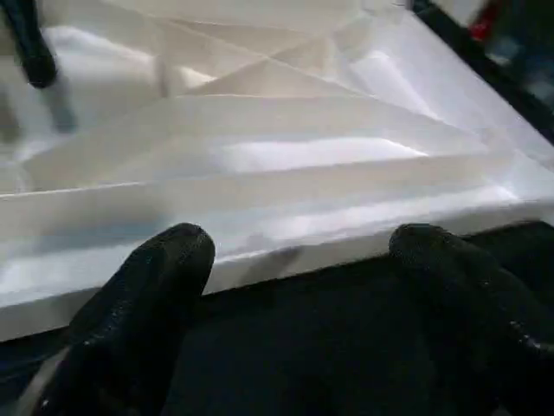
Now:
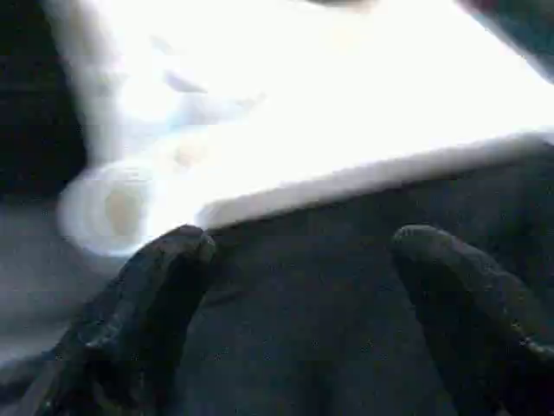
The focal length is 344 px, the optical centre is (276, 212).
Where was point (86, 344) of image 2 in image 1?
on the gripper
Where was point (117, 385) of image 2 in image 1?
on the gripper
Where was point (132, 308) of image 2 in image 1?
on the gripper
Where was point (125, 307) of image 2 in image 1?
on the gripper
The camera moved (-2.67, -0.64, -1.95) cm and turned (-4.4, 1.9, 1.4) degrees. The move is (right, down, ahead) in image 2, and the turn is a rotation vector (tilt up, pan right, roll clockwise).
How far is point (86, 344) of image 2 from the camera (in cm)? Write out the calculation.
Same point in image 1: it moves with the camera, so can't triangulate
Depth by eye ≈ 5.6 cm
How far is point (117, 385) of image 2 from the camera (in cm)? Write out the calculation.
Same point in image 1: it moves with the camera, so can't triangulate
Depth by eye ≈ 5.9 cm
